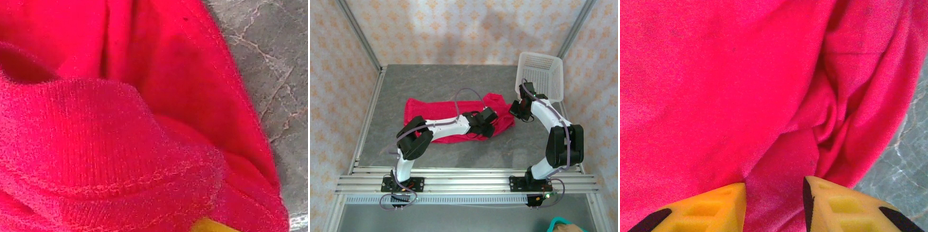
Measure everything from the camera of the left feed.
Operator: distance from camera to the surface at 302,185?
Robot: Depth: 0.157 m.
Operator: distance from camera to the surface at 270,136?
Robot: Depth: 0.156 m.
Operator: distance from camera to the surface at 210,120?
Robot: Depth: 0.149 m.
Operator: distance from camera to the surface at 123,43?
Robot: Depth: 0.148 m.
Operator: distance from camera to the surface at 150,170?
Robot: Depth: 0.070 m.
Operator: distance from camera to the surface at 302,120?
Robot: Depth: 0.149 m.
